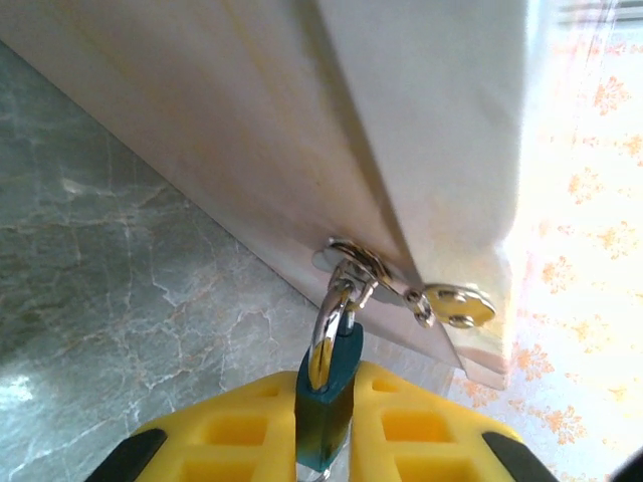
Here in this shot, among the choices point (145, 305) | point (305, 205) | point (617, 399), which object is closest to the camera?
point (305, 205)

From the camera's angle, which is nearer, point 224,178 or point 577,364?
point 224,178

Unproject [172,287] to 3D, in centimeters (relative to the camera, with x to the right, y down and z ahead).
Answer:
(-4.2, 1.3, 11.4)

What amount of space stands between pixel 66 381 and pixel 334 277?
0.228ft

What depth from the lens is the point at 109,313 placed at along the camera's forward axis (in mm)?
99

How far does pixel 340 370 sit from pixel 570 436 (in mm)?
668

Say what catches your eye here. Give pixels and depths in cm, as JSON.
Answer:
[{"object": "hasp", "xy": [352, 263], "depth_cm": 8.1}]

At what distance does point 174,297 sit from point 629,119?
72.0 centimetres

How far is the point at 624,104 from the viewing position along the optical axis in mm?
590

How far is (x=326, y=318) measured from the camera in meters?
0.081

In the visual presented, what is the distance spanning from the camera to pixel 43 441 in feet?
0.304

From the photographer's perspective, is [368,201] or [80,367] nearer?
[368,201]

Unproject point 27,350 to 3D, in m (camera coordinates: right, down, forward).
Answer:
(-0.063, 0.024, 0.085)

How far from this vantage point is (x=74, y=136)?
0.083 metres

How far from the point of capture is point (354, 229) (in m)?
0.075

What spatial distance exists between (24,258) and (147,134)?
0.036m

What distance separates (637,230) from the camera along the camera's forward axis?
1.851ft

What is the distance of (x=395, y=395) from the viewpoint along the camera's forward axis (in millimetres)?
77
